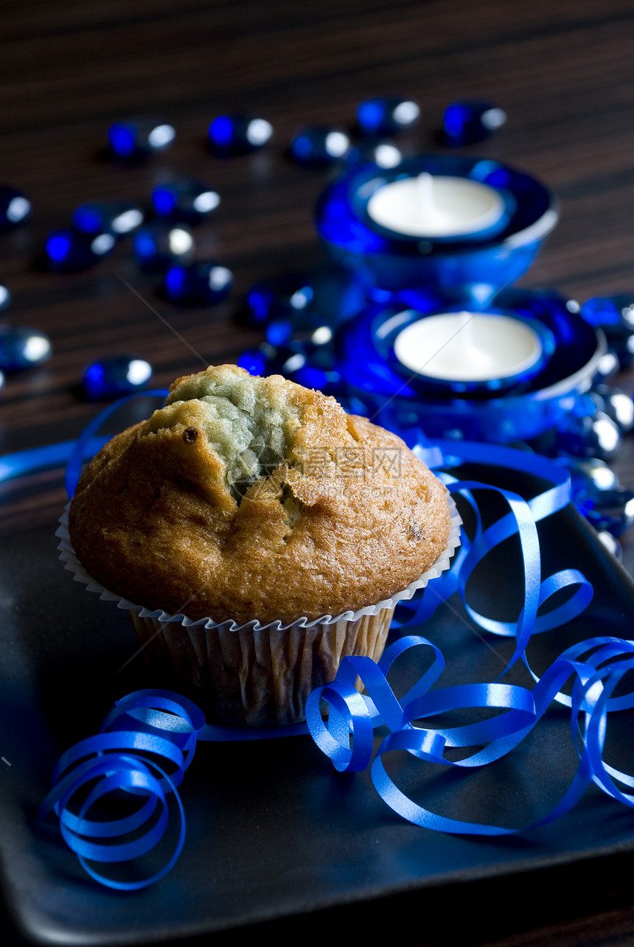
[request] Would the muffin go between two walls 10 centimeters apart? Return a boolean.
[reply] True
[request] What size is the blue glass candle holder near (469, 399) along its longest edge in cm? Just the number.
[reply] 6.5
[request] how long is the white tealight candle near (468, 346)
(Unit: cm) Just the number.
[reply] 3.9
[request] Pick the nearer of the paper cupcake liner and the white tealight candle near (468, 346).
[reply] paper cupcake liner
